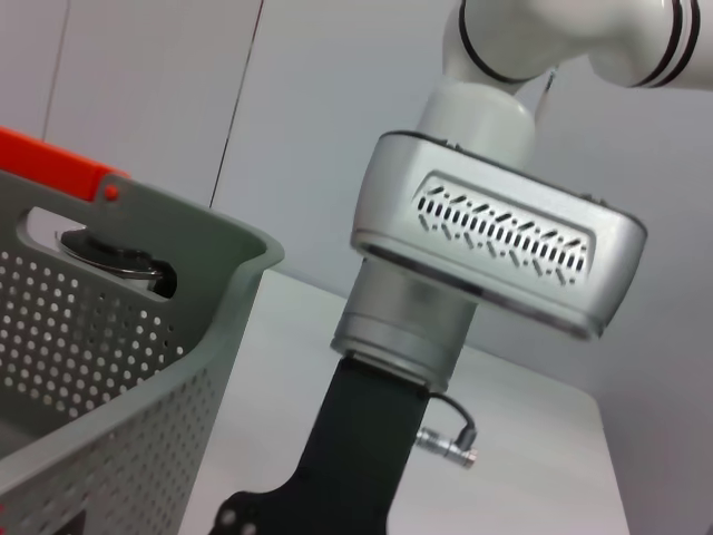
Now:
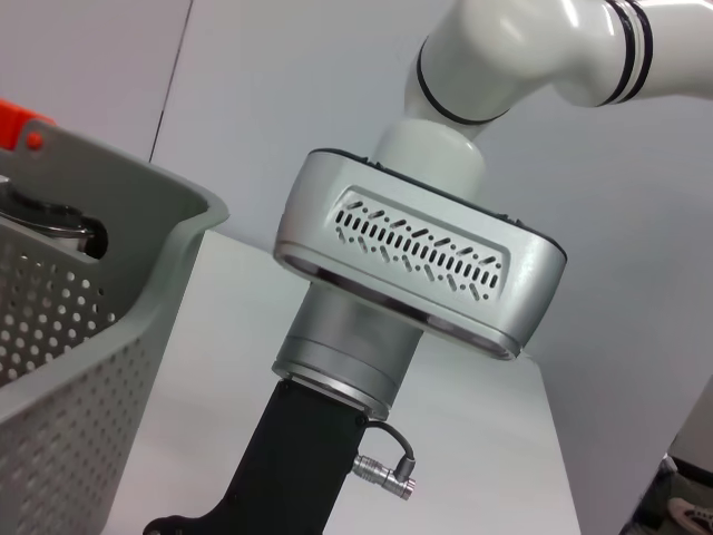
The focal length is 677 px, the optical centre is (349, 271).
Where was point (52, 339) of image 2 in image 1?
[126, 372]
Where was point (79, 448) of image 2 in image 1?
[154, 470]
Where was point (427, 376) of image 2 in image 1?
[480, 409]
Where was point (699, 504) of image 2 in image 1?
out of view
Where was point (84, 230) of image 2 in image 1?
[153, 272]
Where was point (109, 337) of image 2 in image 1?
[179, 368]
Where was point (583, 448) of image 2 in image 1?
[645, 484]
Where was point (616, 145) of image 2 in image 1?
[666, 176]
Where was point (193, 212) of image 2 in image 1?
[253, 253]
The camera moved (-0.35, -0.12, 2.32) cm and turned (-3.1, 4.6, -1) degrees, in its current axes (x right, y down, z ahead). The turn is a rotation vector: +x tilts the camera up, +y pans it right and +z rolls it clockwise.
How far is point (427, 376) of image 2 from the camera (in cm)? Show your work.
Match in image 1: (480, 409)
Lens distortion: small
Corrected for the turn = (480, 409) rotated by (3.1, -4.6, 1) degrees = (421, 372)
Parallax in x = 421 - 427 = -6 px, too small to triangulate
Depth by eye ≈ 70.8 cm
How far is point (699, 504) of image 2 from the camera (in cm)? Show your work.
Match in image 1: out of view, so can't triangulate
Depth by eye ≈ 233.1 cm
